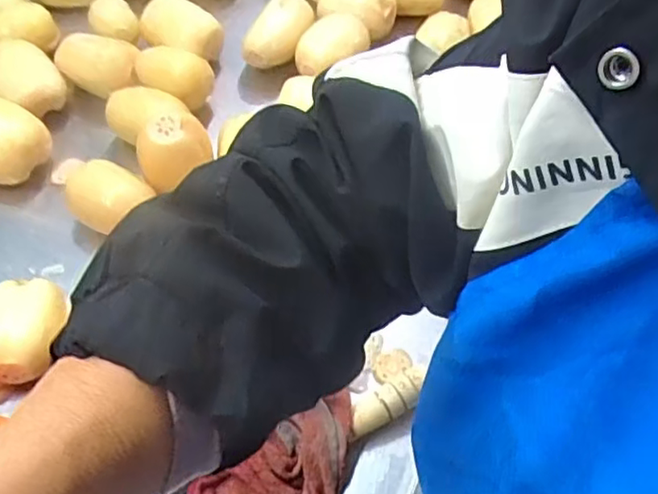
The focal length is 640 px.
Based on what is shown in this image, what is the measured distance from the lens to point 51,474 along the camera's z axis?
0.184 metres

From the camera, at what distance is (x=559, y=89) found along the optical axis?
18.2cm

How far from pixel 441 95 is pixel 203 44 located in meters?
0.531

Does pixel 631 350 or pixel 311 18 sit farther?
pixel 311 18

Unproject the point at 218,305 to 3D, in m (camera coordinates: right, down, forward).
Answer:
(-0.037, 0.020, 0.215)

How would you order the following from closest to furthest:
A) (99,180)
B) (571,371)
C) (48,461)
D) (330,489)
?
1. (48,461)
2. (571,371)
3. (330,489)
4. (99,180)

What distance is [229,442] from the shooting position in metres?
0.230

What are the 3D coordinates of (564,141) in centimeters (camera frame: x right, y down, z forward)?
(6.9, -3.1, 18.8)

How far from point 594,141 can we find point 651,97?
0.022m

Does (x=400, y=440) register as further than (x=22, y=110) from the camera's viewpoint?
No

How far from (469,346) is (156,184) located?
1.417 ft

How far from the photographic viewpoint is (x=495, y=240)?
8.61 inches

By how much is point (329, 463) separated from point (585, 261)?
1.060ft

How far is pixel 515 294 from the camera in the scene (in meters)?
0.214

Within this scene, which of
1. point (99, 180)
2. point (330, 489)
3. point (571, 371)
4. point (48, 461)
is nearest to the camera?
point (48, 461)

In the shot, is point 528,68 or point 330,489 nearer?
point 528,68

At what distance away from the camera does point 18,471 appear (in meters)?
0.180

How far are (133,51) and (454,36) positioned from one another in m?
0.368

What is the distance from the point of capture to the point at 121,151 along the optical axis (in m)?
0.679

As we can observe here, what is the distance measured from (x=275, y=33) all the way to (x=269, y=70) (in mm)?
43

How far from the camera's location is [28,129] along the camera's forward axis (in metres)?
0.628

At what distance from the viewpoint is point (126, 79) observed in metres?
0.695

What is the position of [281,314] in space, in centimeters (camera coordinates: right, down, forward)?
(-1.7, 2.4, 22.7)
